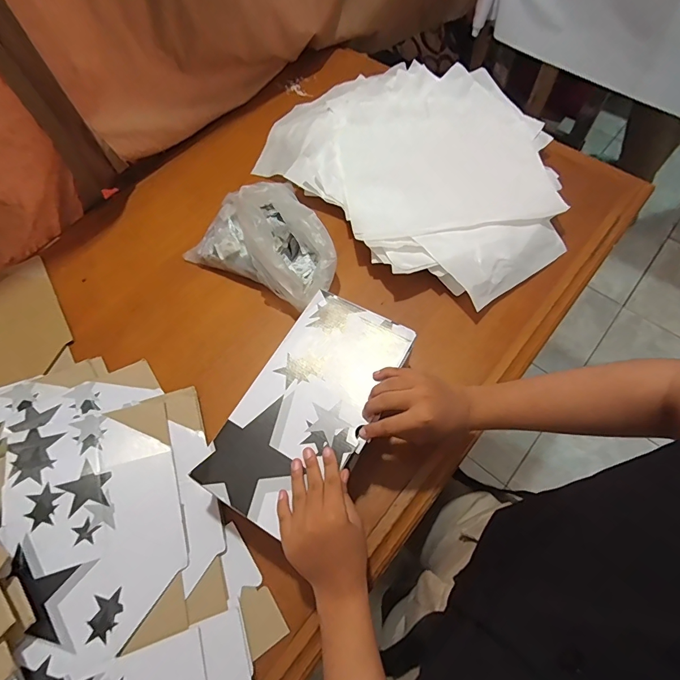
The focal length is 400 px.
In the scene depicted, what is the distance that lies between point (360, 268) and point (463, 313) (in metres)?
0.183

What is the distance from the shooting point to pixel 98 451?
51.9 cm

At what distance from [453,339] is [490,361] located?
0.061 m

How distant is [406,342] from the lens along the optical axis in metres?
0.496

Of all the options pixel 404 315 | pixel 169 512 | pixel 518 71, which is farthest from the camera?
pixel 518 71

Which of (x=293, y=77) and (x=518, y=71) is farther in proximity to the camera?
(x=518, y=71)

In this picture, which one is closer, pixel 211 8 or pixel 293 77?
pixel 211 8

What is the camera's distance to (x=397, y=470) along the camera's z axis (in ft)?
1.758

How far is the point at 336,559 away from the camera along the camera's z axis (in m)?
0.384

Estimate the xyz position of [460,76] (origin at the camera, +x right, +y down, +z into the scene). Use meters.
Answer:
(0.231, -0.506, 0.772)

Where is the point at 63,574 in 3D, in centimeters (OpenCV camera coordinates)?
(-31.3, 26.5, 45.4)

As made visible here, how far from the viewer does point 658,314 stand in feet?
4.760

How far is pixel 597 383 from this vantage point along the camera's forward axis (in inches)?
14.87

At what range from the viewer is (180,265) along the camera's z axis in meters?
0.703

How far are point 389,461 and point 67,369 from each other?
19.65 inches

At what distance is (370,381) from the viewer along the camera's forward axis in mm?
481

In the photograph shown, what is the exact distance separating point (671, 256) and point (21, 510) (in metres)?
2.016

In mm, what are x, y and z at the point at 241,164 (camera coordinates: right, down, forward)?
(-196, -348, 799)

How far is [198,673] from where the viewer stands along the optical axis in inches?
17.32

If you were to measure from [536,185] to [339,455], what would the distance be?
54.8 centimetres

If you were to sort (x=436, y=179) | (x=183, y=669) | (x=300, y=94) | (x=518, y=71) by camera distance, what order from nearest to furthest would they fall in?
1. (x=183, y=669)
2. (x=436, y=179)
3. (x=300, y=94)
4. (x=518, y=71)

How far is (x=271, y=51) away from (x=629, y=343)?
1.387m

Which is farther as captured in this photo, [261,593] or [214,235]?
[214,235]
